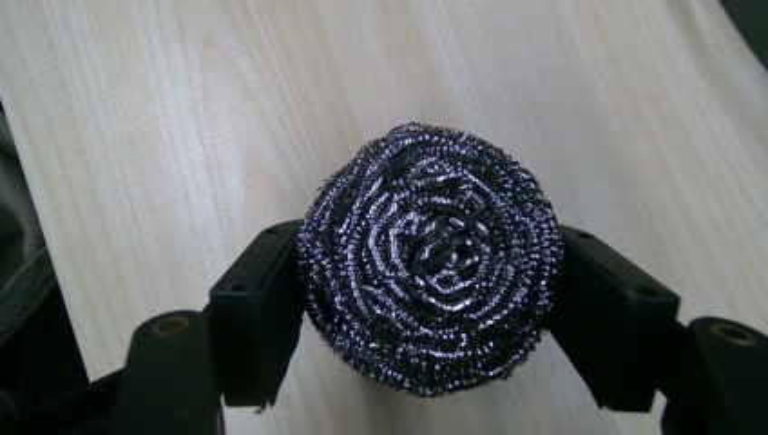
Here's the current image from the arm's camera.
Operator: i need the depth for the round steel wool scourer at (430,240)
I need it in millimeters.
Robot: 78 mm
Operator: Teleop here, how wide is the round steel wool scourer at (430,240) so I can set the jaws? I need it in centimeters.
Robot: 5.2 cm
